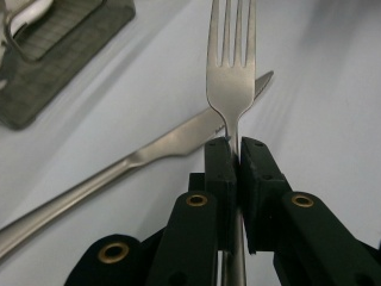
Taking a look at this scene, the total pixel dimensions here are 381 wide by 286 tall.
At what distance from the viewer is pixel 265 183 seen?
7.4 centimetres

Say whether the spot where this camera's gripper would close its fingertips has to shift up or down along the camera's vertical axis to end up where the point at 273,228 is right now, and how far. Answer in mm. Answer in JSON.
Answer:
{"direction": "down", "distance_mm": 19}

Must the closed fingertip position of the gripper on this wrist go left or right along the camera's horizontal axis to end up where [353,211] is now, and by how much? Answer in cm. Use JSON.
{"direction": "right", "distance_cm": 7.7}

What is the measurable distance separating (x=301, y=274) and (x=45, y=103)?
0.638ft

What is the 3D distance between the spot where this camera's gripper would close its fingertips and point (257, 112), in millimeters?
84

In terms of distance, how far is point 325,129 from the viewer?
17.5cm

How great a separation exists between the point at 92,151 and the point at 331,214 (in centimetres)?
15.1

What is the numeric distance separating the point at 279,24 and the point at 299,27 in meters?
0.02

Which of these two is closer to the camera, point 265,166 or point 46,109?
point 265,166

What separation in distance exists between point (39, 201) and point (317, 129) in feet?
0.61

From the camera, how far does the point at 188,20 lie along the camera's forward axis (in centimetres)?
24.3

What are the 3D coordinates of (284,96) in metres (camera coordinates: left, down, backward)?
(-0.072, -0.035, -0.191)

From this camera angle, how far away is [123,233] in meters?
0.15

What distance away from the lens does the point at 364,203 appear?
0.15 metres

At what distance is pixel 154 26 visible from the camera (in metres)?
0.24

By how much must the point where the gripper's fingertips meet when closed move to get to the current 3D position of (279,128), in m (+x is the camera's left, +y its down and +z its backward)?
(-0.043, -0.017, -0.066)

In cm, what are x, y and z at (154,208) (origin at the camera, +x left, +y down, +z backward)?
(2.1, 3.9, -15.3)

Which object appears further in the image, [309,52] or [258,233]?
[309,52]

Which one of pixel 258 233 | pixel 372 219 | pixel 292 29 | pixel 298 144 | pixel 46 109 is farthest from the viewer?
pixel 292 29

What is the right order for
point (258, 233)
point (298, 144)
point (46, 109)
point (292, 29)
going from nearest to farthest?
point (258, 233), point (298, 144), point (46, 109), point (292, 29)

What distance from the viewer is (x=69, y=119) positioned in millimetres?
189

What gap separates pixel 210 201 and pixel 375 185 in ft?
0.46

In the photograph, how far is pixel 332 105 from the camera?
0.18 meters

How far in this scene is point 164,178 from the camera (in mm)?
162

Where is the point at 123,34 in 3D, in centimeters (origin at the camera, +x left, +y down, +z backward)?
(6.0, -9.8, -23.5)

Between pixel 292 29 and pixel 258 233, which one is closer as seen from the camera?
pixel 258 233

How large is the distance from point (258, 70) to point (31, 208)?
184 millimetres
